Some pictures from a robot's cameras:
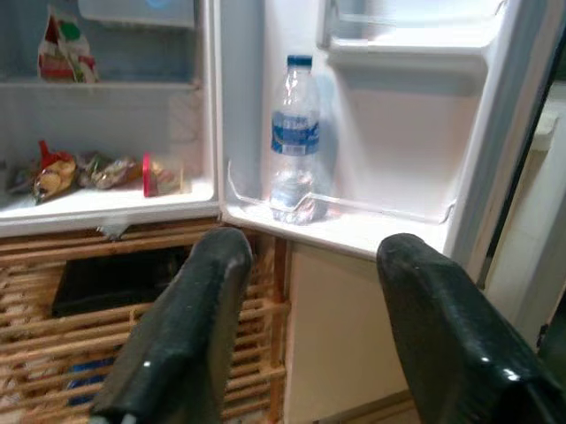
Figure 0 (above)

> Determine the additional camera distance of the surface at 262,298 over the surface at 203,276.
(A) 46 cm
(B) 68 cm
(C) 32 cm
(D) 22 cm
B
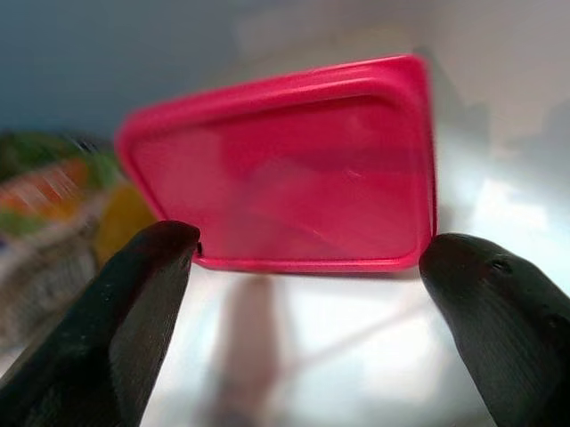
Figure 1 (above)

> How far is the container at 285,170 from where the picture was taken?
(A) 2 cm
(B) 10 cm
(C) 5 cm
B
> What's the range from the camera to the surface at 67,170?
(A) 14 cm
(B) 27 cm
A
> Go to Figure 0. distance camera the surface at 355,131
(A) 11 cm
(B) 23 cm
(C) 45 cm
C
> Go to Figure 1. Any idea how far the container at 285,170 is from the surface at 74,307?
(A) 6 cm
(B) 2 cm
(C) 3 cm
A
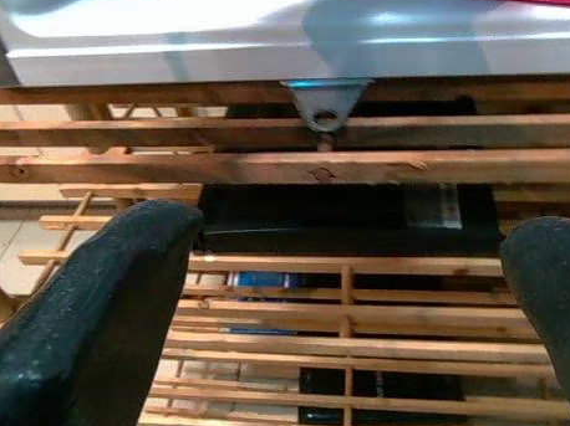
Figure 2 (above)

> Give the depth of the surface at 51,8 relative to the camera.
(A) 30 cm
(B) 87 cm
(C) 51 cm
A
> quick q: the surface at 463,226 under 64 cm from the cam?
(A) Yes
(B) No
A
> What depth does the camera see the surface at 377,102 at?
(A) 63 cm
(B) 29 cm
B
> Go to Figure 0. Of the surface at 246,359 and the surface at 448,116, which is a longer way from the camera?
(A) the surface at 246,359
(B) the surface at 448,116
A
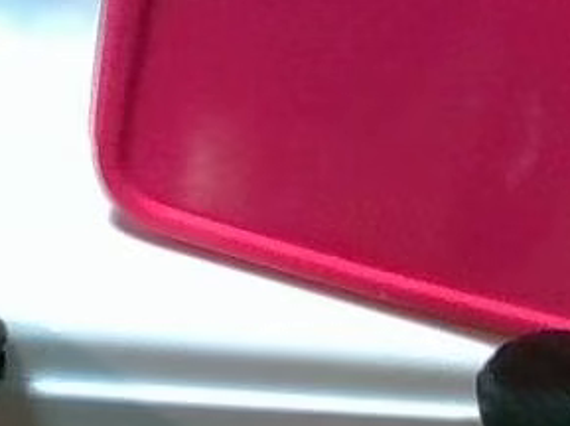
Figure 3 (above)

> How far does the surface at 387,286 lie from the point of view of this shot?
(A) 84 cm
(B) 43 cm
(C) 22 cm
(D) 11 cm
D
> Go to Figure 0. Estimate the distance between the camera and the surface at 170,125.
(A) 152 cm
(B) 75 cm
B
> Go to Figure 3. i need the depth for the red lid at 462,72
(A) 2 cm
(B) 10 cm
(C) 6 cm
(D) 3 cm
B
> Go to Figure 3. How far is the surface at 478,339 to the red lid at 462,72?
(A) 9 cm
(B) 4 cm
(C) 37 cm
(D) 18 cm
B
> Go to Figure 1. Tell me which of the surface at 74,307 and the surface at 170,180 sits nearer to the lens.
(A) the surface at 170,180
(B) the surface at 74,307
B
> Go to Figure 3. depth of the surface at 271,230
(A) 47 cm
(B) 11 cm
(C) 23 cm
B
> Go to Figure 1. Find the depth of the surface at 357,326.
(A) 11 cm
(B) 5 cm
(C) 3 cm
A
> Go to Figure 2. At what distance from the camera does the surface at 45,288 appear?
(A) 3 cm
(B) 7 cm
B
